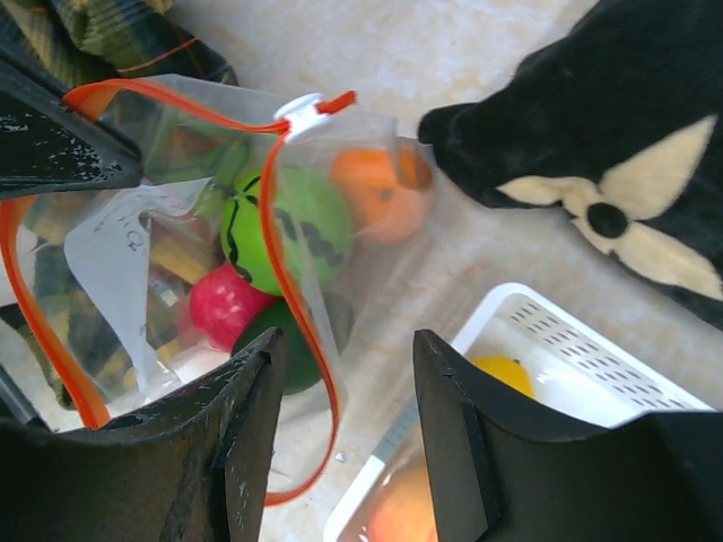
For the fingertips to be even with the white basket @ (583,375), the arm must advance 80 mm.
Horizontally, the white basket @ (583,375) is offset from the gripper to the right.
